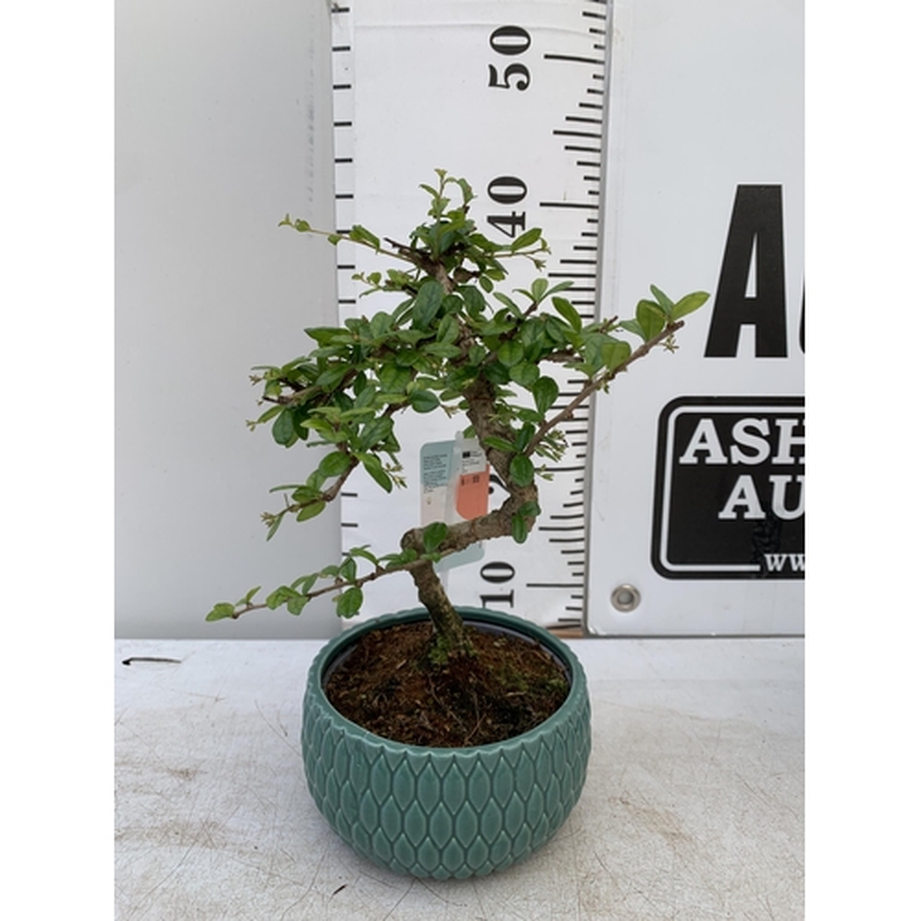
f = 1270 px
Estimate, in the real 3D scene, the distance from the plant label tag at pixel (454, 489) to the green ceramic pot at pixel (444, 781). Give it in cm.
Approximately 23.0 centimeters
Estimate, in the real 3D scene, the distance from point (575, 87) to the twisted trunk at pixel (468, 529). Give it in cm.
Approximately 43.3 centimeters
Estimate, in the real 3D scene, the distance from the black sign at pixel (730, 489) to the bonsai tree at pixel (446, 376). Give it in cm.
Approximately 46.9 centimeters
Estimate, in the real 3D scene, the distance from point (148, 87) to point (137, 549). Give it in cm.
Approximately 41.0 centimeters
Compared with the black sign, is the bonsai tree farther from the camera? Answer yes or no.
No
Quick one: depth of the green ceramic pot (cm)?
Approximately 79.8 centimeters
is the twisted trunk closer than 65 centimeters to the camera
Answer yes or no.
No
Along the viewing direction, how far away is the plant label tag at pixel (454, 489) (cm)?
Approximately 93.9 centimeters
